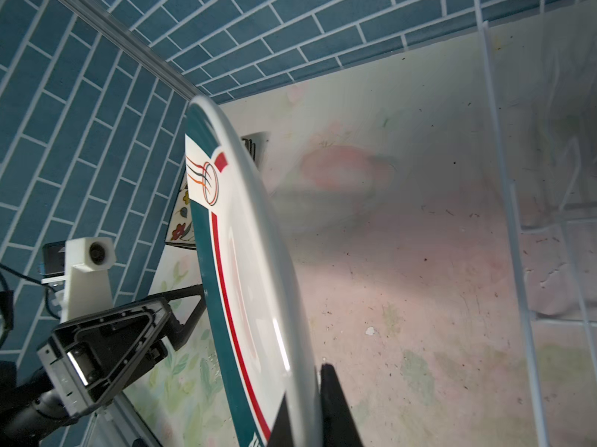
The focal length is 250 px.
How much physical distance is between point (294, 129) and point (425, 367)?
0.428 metres

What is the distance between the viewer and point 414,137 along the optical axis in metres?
0.355

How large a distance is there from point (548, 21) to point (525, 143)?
0.156m

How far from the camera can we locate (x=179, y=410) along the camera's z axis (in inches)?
18.25

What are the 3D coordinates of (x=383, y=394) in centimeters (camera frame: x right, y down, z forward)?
(9.8, 18.4, 28.2)

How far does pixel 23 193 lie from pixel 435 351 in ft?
2.445

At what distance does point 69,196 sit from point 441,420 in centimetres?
74.9

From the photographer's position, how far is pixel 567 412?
0.198 meters

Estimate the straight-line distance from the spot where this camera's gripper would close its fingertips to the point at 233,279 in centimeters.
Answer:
9.4

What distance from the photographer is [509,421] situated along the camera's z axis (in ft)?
0.712

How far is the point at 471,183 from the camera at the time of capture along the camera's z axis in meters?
0.295

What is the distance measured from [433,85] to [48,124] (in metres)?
0.712

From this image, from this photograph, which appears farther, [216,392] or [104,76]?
[104,76]

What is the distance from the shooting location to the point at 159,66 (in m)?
0.648

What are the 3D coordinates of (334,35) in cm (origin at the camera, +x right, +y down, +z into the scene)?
(6.4, -31.0, 45.2)

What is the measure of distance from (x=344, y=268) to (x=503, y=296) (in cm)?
17.9

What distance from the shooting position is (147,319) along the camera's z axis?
0.764 feet

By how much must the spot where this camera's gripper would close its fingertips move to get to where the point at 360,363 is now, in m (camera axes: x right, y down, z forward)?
(0.073, 0.109, 0.212)

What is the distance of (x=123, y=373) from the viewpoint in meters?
0.208

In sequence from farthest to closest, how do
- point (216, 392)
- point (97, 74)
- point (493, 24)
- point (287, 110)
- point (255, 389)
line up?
point (97, 74), point (287, 110), point (216, 392), point (493, 24), point (255, 389)

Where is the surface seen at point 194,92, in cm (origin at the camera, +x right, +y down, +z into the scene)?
(-28.4, -33.6, 71.3)

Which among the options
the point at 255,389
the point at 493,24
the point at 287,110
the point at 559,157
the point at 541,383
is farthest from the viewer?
the point at 287,110

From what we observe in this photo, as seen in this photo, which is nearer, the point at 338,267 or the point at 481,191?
the point at 481,191

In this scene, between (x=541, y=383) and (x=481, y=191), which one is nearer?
(x=541, y=383)

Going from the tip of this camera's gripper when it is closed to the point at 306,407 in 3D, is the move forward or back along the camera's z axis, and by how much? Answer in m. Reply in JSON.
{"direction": "back", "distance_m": 0.028}

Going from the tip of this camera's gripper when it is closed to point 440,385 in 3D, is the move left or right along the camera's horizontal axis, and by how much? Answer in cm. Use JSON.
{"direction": "right", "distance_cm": 14.5}

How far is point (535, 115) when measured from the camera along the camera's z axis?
279 mm
